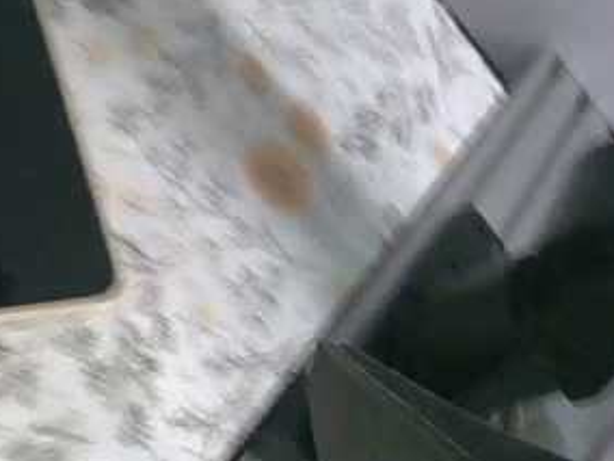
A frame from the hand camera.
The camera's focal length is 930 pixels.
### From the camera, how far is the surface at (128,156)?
roughly 39.0 cm

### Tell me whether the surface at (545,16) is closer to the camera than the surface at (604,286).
no

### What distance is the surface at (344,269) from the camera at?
roughly 45.9 cm

